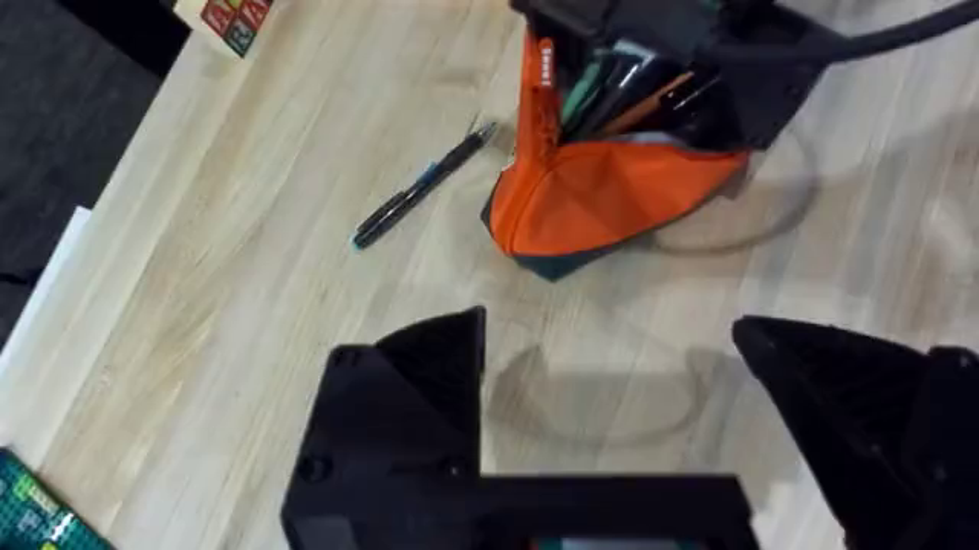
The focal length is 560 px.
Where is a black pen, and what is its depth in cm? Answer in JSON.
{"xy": [392, 211], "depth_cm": 43.4}
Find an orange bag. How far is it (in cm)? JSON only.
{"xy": [586, 193], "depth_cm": 33.9}
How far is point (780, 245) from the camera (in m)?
0.373
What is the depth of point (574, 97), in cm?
35.0
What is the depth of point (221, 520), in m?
0.409
